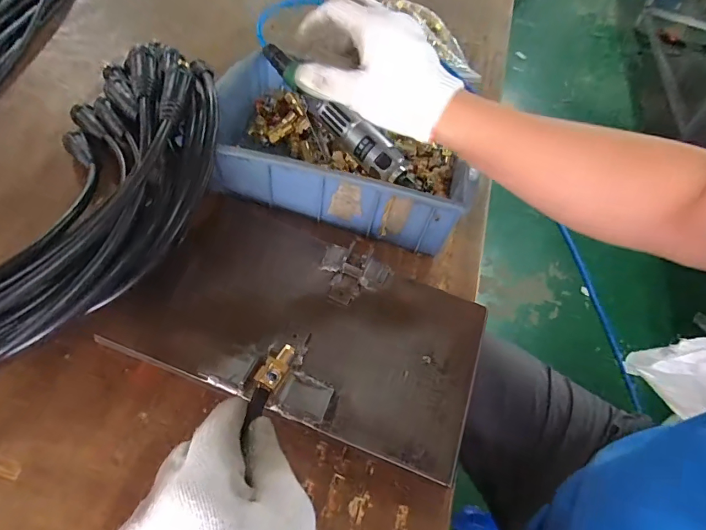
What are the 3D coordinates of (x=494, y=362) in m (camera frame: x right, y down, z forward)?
(0.182, 0.125, 0.538)

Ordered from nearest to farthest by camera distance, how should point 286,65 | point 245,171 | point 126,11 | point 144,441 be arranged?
point 144,441
point 245,171
point 286,65
point 126,11

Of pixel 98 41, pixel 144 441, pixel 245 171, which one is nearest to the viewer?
pixel 144 441

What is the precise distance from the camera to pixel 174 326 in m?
0.348

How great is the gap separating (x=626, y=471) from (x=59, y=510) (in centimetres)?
40.9

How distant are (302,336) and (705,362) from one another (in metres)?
0.924

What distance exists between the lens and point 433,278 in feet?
1.444

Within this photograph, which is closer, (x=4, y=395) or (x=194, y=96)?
(x=4, y=395)

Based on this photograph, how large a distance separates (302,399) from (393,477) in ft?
0.293

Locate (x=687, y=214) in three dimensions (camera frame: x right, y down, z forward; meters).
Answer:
(0.272, -0.041, 0.339)

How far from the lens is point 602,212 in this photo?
1.204 ft

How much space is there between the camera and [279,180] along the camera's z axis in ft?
1.369

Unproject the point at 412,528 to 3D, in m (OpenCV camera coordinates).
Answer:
(0.042, 0.185, 0.293)

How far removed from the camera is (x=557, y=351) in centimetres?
134.2

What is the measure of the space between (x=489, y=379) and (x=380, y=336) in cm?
22.7

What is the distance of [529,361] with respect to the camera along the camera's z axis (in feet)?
1.819

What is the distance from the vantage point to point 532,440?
18.57 inches

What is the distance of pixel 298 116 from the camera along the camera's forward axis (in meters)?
0.528

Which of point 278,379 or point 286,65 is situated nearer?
point 278,379

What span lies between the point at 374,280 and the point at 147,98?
0.899 ft

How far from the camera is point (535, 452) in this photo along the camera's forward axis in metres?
0.472

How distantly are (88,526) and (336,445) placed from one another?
0.553 ft

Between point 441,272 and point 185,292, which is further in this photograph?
point 441,272
